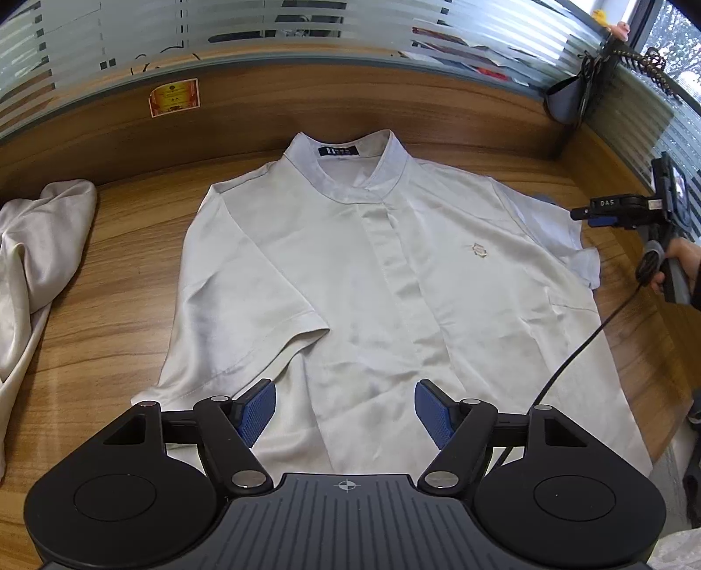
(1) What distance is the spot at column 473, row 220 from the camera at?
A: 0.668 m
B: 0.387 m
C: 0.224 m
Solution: B
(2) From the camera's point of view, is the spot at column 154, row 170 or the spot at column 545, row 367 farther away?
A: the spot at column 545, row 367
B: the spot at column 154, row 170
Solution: B
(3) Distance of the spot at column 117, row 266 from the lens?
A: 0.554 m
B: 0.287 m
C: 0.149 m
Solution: B
